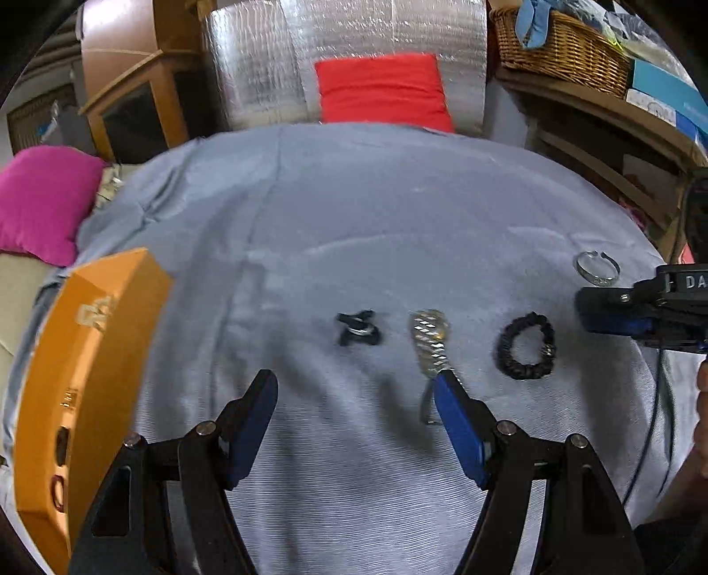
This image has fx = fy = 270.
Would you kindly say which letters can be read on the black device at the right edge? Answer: The letters "DA" can be read on it.
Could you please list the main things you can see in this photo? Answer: There are a red cushion, a pink cushion, an orange box, a basket, some small bracelet-like items on a grey cloth, and black gripper fingers.
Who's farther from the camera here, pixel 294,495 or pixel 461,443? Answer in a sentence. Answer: The farther one is pixel 294,495.
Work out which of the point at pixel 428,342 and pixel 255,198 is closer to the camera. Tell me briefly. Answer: Looks like the point at pixel 428,342.
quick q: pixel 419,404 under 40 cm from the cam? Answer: Yes
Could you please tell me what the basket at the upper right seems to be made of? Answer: It seems to be made of woven wicker.
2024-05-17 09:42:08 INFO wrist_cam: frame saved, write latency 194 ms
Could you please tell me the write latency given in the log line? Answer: The write latency is 194 ms.
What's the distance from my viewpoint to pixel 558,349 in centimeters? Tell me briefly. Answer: 17.0 cm or so.
